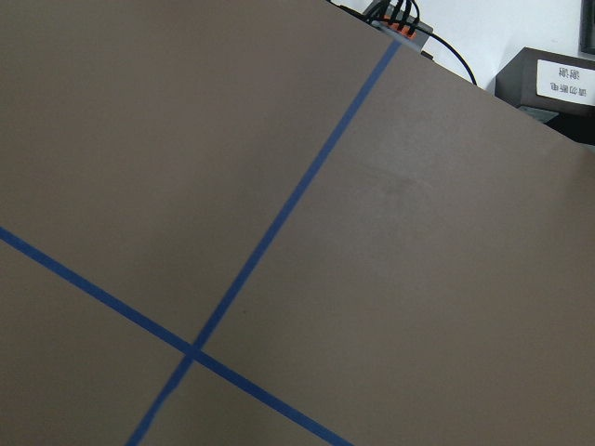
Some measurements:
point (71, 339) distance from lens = 0.402 m
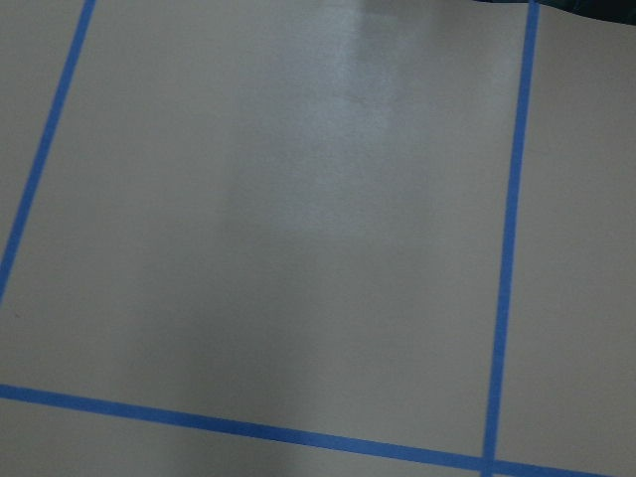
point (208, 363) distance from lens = 0.356 m
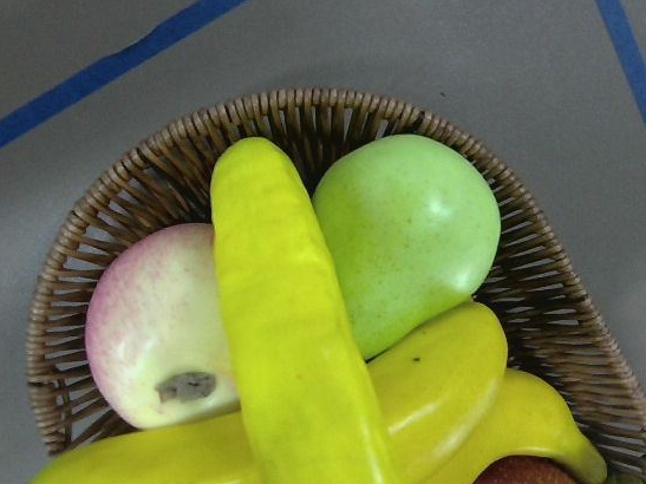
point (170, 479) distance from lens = 0.170 m
